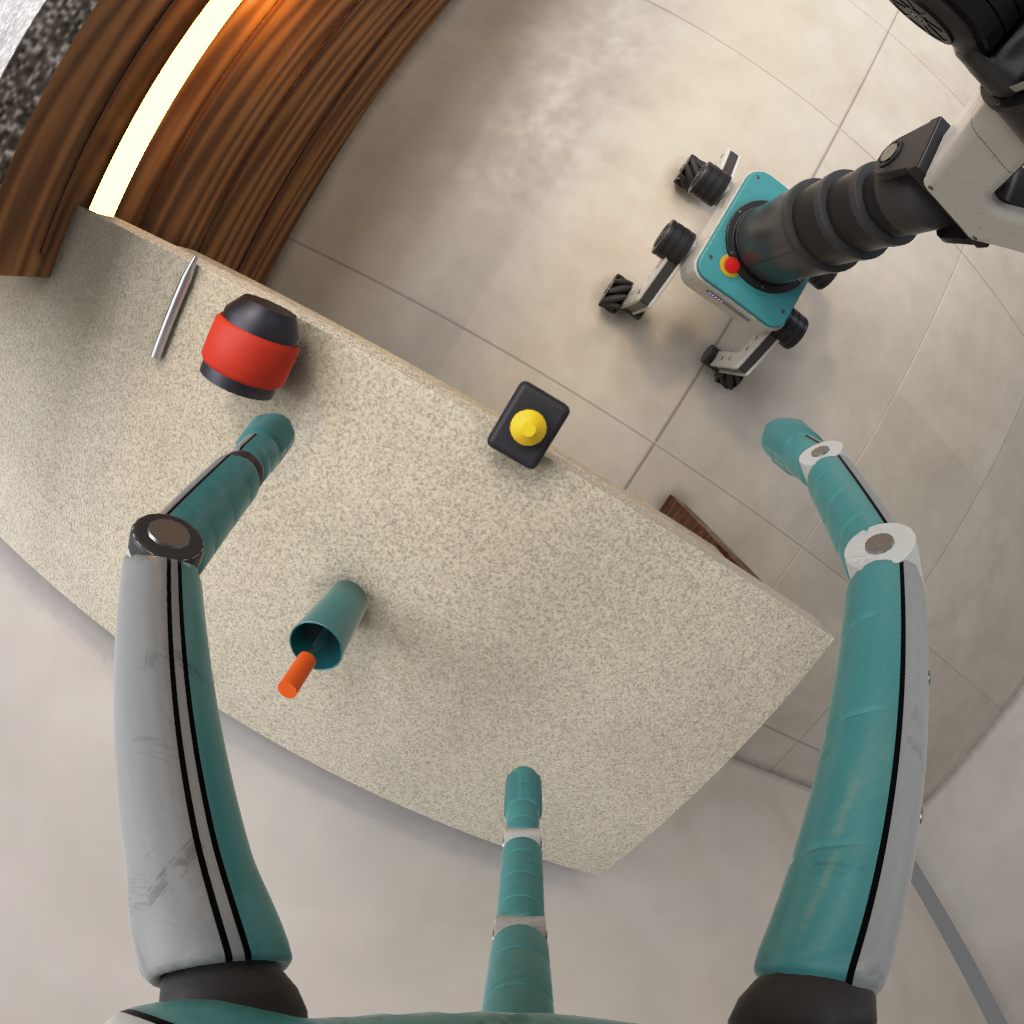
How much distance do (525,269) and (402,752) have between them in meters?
1.155

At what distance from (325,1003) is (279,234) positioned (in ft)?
5.372

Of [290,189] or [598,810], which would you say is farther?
[290,189]

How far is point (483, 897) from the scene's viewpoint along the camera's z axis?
770mm

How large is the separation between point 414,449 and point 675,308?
3.220ft

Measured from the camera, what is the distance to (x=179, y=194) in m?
0.744

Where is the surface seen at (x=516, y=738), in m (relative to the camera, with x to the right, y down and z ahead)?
(0.007, 0.348, 0.761)

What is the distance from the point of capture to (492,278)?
1286mm

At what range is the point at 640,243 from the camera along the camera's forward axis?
1245 millimetres

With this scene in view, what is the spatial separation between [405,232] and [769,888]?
6.832ft

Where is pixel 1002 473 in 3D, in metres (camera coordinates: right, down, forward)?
(1.855, -0.146, 1.380)

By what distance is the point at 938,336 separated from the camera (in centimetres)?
126.1

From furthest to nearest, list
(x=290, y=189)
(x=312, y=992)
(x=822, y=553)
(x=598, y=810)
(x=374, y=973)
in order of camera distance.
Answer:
(x=822, y=553)
(x=290, y=189)
(x=598, y=810)
(x=374, y=973)
(x=312, y=992)

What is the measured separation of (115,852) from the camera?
477 millimetres

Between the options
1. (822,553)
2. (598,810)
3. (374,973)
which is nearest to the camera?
(374,973)

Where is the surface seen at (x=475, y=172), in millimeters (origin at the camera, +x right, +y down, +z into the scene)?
(-97, -901, 1199)

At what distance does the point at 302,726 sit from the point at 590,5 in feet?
6.324

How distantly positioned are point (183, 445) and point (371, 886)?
74.1cm

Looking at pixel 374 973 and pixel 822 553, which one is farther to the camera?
pixel 822 553

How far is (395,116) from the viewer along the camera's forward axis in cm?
114.6

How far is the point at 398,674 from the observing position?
0.731 m

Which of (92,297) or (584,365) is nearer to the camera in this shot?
(92,297)

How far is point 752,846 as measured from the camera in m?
1.264
